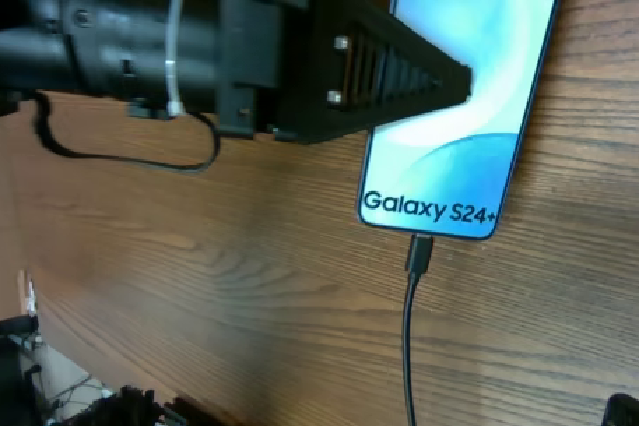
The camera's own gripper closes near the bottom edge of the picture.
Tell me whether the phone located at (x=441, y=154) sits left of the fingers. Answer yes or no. no
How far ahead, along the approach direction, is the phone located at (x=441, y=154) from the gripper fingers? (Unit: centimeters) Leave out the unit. 14.1
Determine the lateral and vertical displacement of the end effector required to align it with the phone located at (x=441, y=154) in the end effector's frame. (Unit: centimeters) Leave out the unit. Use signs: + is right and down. [2.6, -2.3]
